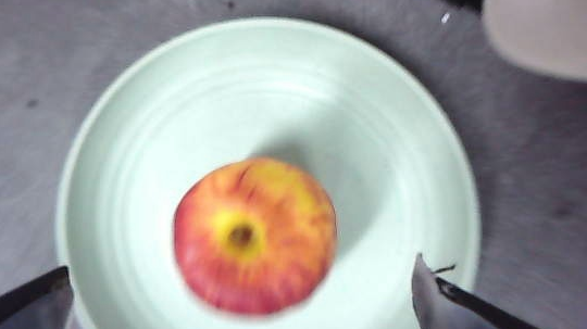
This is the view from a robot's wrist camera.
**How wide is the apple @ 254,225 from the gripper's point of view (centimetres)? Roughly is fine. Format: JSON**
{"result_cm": 6}

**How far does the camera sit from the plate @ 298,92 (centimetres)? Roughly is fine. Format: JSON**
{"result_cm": 25}

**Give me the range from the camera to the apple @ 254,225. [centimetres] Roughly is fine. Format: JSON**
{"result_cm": 19}

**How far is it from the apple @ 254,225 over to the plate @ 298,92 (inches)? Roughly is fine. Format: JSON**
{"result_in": 4}

